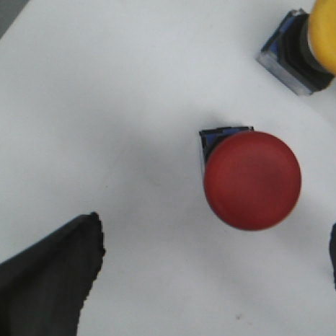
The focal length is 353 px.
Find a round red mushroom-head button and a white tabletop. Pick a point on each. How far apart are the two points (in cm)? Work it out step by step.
Round red mushroom-head button: pixel (251, 179), depth ≈ 13.4 cm
White tabletop: pixel (96, 108), depth ≈ 19.5 cm
Offset in the image plane ≈ 8.7 cm
Depth offset = 19.5 - 13.4 = 6.1 cm
Distance = √(offset in the image plane² + depth offset²) = √(8.7² + 6.1²) = 10.6 cm
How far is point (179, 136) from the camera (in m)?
0.203
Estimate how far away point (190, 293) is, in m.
0.212
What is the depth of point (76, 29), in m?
0.190
